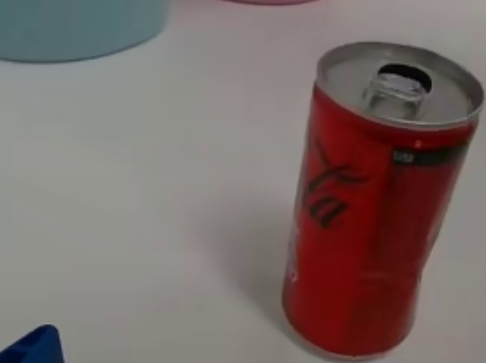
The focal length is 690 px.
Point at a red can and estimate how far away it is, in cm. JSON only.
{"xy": [378, 199], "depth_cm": 20.5}
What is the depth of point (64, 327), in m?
0.242
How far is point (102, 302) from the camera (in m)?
0.253
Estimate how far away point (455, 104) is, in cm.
20.9
